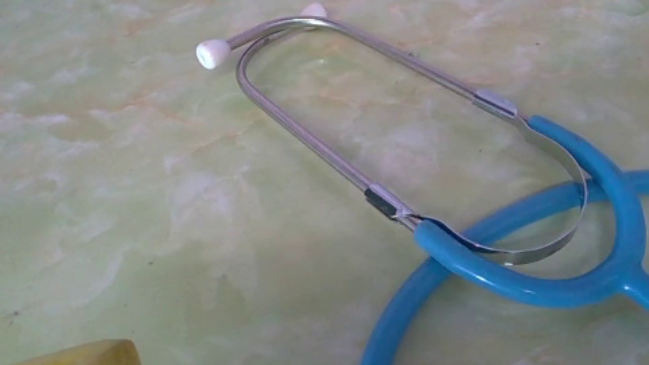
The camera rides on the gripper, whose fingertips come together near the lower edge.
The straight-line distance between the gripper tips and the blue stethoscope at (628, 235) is 96 mm.
